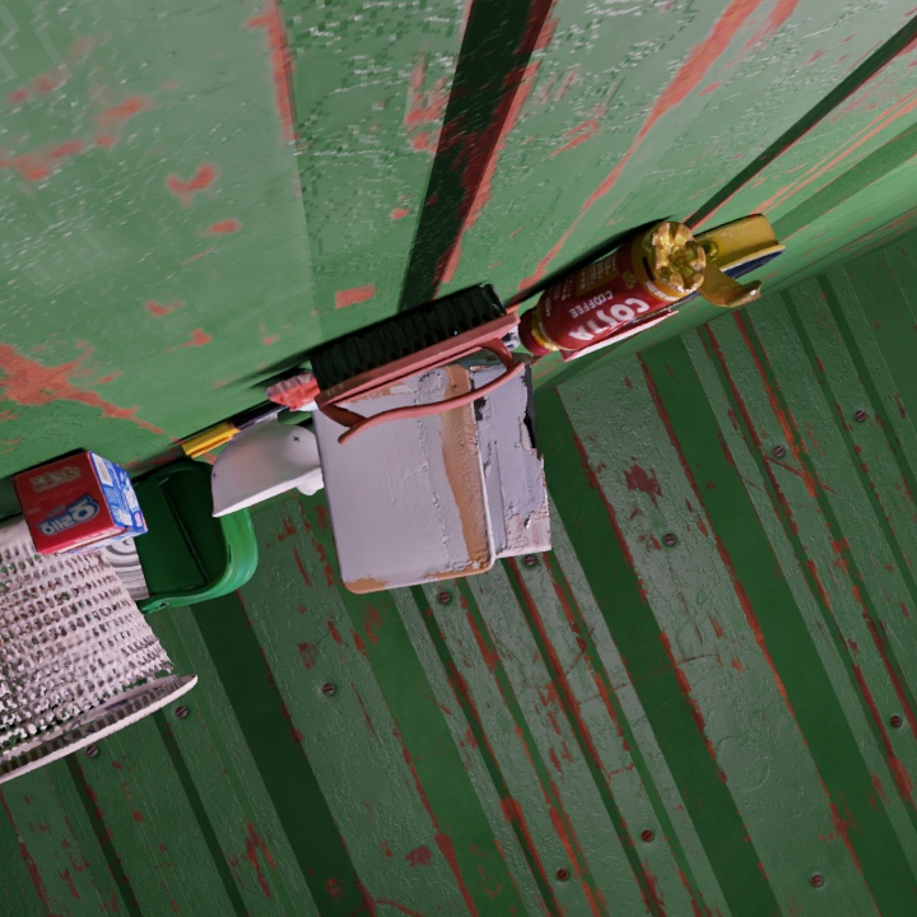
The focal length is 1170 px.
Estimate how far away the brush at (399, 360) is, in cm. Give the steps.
Opposite edges: (313, 399), (519, 320)
Actual size parallel to the image plane ≈ 15.0 cm
Size in the image = √((519 − 313)² + (399 − 320)²) = 221 px
Depth = focal length × actual size / size in the image = 1170 × 15.0 / 221 = 79.4 cm
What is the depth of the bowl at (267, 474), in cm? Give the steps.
Opposite edges: (211, 480), (319, 453)
Actual size parallel to the image plane ≈ 9.6 cm
Size in the image = √((319 − 211)² + (480 − 453)²) = 111 px
Depth = focal length × actual size / size in the image = 1170 × 9.6 / 111 = 101.2 cm
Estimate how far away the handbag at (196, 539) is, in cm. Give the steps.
Opposite edges: (188, 459), (188, 605)
Actual size parallel to the image plane ≈ 13.5 cm
Size in the image = 605 − 459 = 146 px
Depth = focal length × actual size / size in the image = 1170 × 13.5 / 146 = 108.2 cm
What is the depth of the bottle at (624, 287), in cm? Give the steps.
Opposite edges: (523, 347), (699, 243)
Actual size parallel to the image plane ≈ 15.9 cm
Size in the image = √((699 − 523)² + (347 − 243)²) = 204 px
Depth = focal length × actual size / size in the image = 1170 × 15.9 / 204 = 91.2 cm
